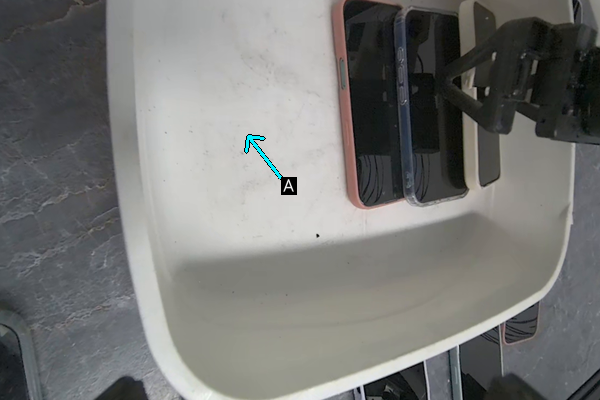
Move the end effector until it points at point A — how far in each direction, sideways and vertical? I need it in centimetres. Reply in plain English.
Slide 4 cm to the left and 1 cm up.
